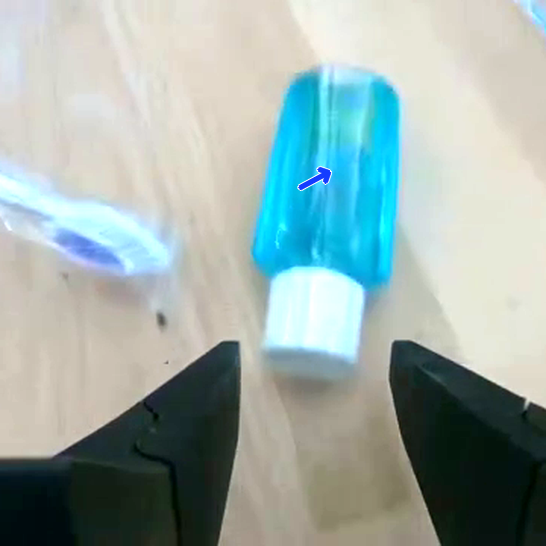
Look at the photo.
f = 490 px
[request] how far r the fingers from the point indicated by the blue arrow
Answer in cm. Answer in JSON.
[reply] {"result_cm": 5.0}
